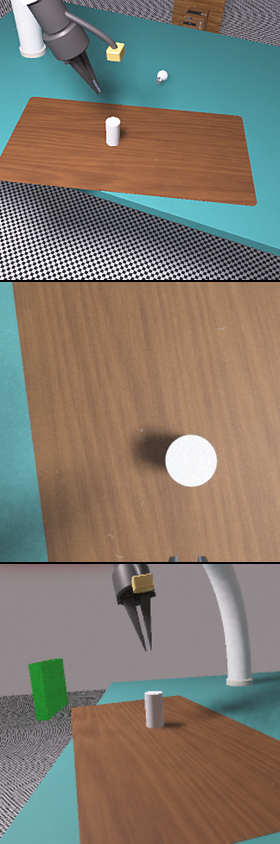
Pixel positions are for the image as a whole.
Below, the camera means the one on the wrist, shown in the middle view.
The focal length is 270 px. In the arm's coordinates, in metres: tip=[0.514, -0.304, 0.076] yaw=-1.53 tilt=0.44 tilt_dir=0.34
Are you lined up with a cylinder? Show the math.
Cylinder: at (191, 460)
Going straight down, the gripper lands at: (195, 491)
Offset right in the picture ~ -0.002 m
Offset up in the picture ~ 0.034 m
Picture right, in the arm's axes = (cos(yaw), sin(yaw)) = (cos(-1.53), sin(-1.53)) = (0.041, -0.999)
Picture up, in the arm's axes = (-sin(yaw), cos(yaw)) = (0.999, 0.041)
Move = offset right * picture right + offset up * picture up = -0.002 * (0.041, -0.999) + 0.034 * (0.999, 0.041) = (0.034, 0.003) m
Goal = tip + move = (0.514, -0.304) + (0.034, 0.003) = (0.548, -0.301) m
Length of the move = sqrt(0.034**2 + 0.003**2) = 0.034 m
Lined up (within 0.02 m)? 0.034 >= 0.02, so no
